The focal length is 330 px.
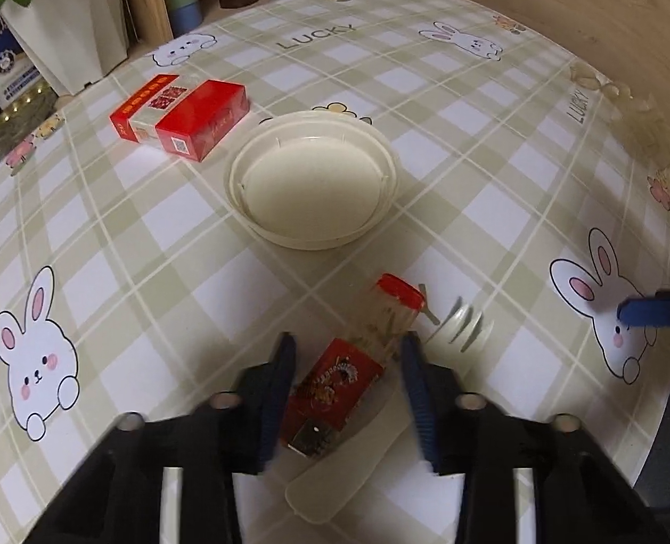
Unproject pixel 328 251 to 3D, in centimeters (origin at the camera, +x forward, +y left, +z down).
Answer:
(15.6, 0.3, -1.0)

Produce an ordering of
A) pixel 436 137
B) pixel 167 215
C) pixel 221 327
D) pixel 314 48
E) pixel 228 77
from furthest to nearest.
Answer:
pixel 314 48
pixel 228 77
pixel 436 137
pixel 167 215
pixel 221 327

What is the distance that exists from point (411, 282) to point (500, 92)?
0.212 metres

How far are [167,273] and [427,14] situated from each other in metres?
0.425

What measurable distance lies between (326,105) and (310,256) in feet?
0.396

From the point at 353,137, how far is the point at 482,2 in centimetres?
55.1

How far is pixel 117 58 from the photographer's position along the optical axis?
291mm

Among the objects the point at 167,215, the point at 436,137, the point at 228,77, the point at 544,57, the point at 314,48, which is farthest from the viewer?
the point at 544,57

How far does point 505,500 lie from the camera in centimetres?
4.7

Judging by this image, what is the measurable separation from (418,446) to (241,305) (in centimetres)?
9.7

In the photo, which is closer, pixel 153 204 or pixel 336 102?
pixel 153 204

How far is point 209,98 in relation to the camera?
0.579ft

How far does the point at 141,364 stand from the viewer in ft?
0.419

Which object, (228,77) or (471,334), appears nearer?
(471,334)

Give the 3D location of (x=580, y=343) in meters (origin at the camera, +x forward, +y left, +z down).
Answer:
(0.136, -0.130, 0.040)

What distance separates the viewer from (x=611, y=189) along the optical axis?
0.188m

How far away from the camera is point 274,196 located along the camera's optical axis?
0.552 feet

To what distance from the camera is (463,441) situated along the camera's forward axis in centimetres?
6.8

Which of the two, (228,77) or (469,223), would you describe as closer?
(469,223)

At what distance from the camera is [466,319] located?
5.60 inches

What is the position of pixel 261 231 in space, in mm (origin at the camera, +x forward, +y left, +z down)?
(154, 35, -19)

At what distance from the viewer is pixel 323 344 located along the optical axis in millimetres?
136

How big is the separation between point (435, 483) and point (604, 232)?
0.193 m
